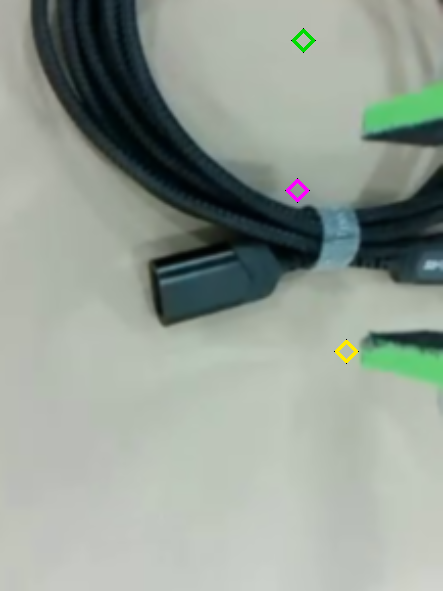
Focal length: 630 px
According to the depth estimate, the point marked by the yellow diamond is 0.185 m from the camera.
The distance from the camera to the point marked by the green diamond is 0.178 m.
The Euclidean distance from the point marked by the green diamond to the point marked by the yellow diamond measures 0.095 m.
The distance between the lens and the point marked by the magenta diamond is 0.178 m.
